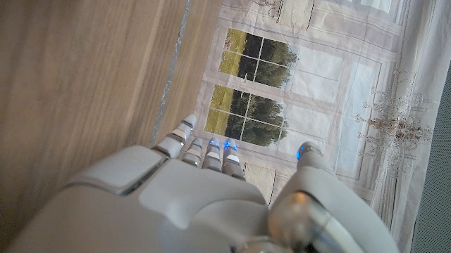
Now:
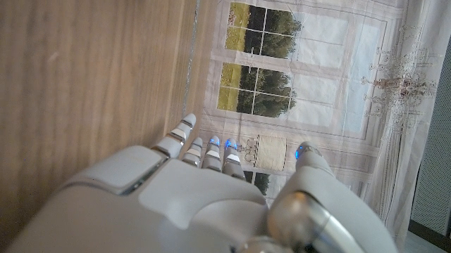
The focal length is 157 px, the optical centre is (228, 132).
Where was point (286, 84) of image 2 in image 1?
[278, 113]
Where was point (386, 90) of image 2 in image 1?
[381, 130]
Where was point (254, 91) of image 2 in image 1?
[244, 116]
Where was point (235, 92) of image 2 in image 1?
[224, 115]
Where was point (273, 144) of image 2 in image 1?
[260, 175]
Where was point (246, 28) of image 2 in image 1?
[241, 54]
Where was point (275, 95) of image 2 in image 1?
[267, 123]
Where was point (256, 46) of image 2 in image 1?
[250, 72]
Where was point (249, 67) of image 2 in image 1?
[241, 92]
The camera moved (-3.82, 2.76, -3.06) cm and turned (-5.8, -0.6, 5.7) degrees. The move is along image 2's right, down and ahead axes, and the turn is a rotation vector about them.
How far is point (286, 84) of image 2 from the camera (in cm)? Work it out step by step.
Match in image 1: (278, 113)
Lens distortion: small
Corrected for the turn = (278, 113) rotated by (5.8, 0.6, -5.7) degrees = (278, 91)
Disparity in x = 278 - 286 = -8 px, too small to triangulate
Depth: about 55.8 cm
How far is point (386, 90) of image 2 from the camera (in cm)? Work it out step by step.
Match in image 1: (381, 130)
Lens distortion: small
Corrected for the turn = (381, 130) rotated by (5.8, 0.6, -5.7) degrees = (384, 98)
Disparity in y = 98 - 90 = 8 px, too small to triangulate
Depth: about 56.9 cm
